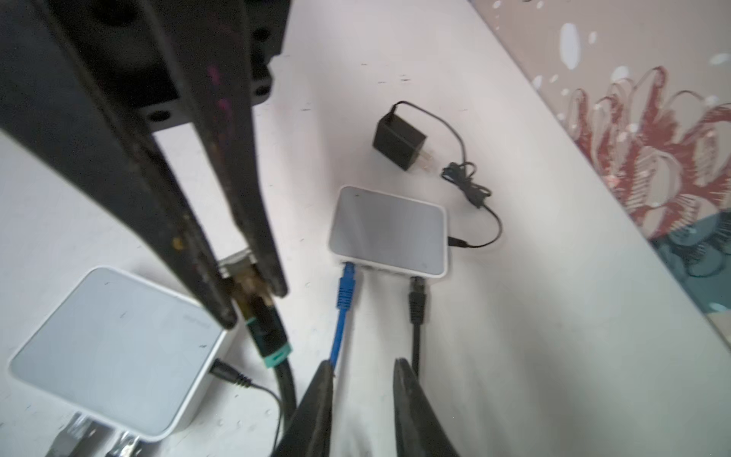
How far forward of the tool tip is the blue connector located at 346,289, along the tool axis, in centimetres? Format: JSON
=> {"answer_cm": 9.8}
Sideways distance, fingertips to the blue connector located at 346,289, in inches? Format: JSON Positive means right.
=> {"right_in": -0.5}
